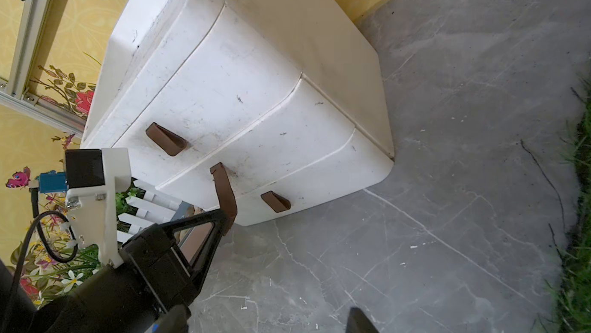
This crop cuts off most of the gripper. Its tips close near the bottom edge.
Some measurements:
[INFO] fingertip distance (the brown handle at (167, 140)): 8.4 inches
[INFO] lateral correction for the drawer at (353, 168): Right
